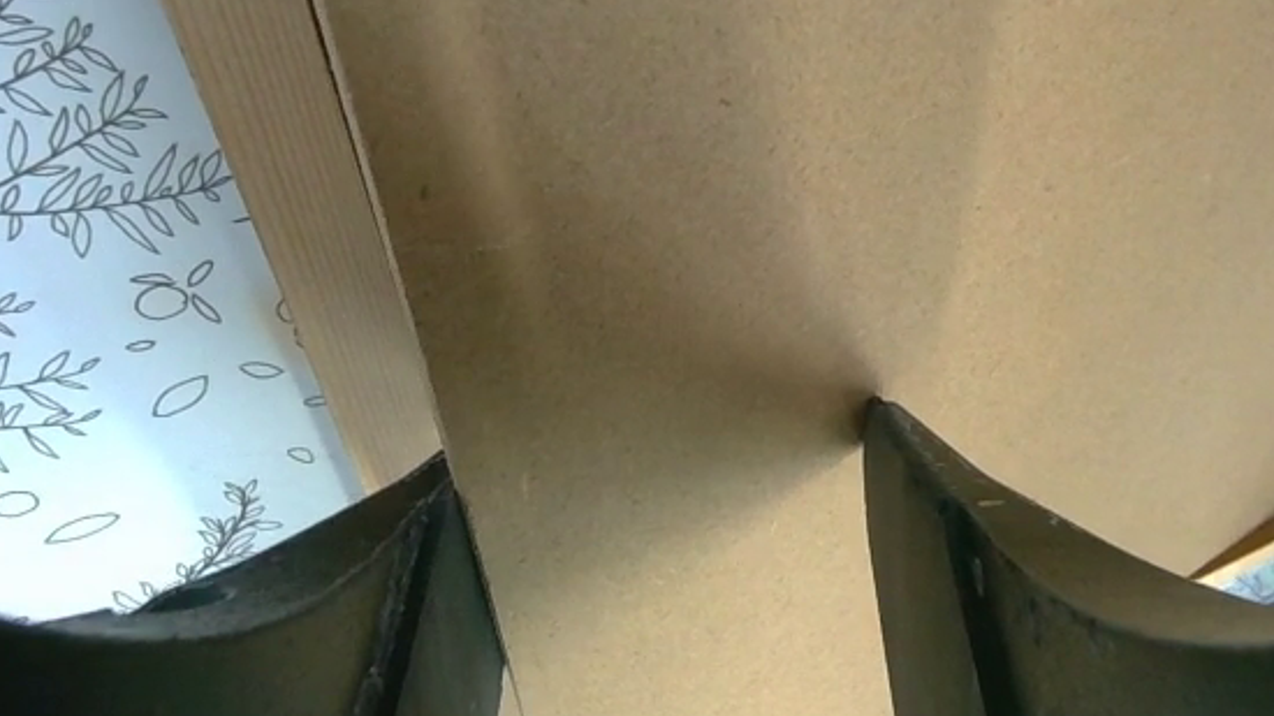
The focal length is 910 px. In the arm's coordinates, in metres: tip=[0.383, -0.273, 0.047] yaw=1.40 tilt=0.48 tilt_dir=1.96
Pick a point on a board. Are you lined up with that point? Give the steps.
Board: at (927, 98)
Spot straight below the gripper: (696, 428)
Gap right in the picture ~ 0.030 m
Gap up in the picture ~ 0.055 m
Picture right, in the arm's axes = (cos(yaw), sin(yaw)) = (cos(1.40), sin(1.40)) = (0.170, 0.985)
Picture up, in the arm's axes = (-sin(yaw), cos(yaw)) = (-0.985, 0.170)
Move = gap right * picture right + gap up * picture up = 0.030 * (0.170, 0.985) + 0.055 * (-0.985, 0.170) = (-0.049, 0.039) m
Goal = tip + move = (0.383, -0.273) + (-0.049, 0.039) = (0.334, -0.234) m
Distance to move = sqrt((-0.049)**2 + 0.039**2) = 0.063 m
Lined up (within 0.02 m)? 0.063 >= 0.02, so no
